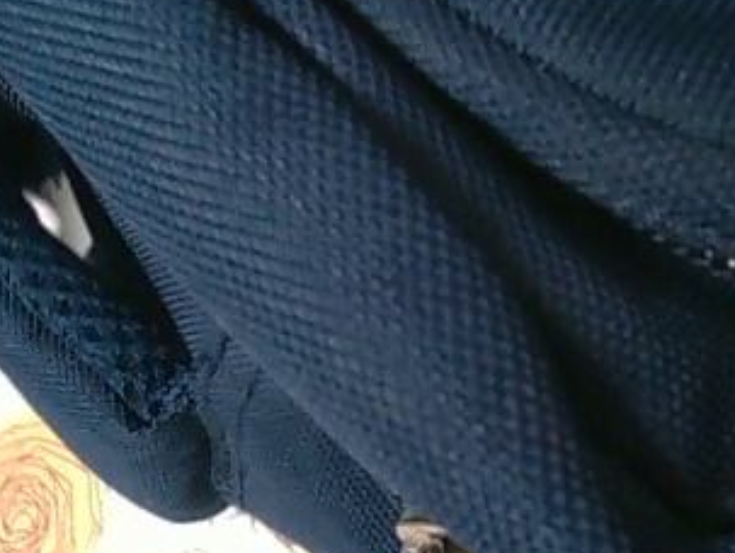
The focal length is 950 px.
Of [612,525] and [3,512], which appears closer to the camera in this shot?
[612,525]

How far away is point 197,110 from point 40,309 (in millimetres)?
52

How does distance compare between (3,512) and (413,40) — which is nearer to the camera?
(413,40)

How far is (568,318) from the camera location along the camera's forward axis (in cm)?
8.0

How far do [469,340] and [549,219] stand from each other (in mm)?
14

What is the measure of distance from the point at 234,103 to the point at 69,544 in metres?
0.117

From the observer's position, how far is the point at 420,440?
3.01 inches

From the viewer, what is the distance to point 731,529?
0.259ft

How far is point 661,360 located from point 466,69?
30 mm

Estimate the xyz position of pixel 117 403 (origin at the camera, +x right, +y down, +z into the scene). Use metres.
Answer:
(-0.032, 0.016, 0.122)

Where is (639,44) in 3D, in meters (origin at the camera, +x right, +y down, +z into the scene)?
(0.023, -0.019, 0.079)

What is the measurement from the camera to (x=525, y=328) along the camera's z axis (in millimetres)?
78

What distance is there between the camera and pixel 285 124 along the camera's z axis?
8.2cm

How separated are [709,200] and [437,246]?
0.91 inches

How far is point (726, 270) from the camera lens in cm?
8.1

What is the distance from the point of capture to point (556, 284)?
0.264 ft

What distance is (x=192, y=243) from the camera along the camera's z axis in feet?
0.277

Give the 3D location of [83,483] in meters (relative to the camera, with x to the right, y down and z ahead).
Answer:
(-0.052, 0.038, 0.175)

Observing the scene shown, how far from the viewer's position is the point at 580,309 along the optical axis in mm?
80
